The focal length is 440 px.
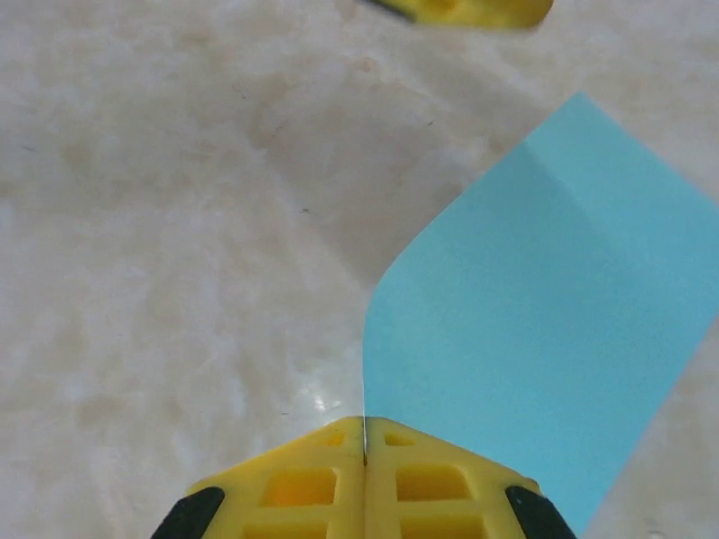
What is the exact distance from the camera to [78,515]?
145 millimetres

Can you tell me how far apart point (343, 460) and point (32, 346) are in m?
0.169

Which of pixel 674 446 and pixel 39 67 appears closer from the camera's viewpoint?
pixel 674 446

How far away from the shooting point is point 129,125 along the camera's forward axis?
0.811ft

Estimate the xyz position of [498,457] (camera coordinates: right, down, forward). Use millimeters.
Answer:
(46, 60, 145)

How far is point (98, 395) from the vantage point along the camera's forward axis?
0.545 feet

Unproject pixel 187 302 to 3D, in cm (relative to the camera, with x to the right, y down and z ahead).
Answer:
(-7.2, 1.2, 18.5)

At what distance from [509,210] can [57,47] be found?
1.018 ft

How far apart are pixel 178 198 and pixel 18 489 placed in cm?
13.2

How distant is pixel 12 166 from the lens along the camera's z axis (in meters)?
0.234

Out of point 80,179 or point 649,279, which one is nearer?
point 649,279

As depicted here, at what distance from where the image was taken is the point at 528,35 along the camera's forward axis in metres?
0.266

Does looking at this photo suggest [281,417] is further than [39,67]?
No

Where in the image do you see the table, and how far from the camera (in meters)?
(169, 225), 0.207 meters

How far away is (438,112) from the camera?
23.5 cm

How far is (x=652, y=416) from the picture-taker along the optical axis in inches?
5.91

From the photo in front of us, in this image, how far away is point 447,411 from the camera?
6.03 inches

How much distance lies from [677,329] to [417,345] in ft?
0.322
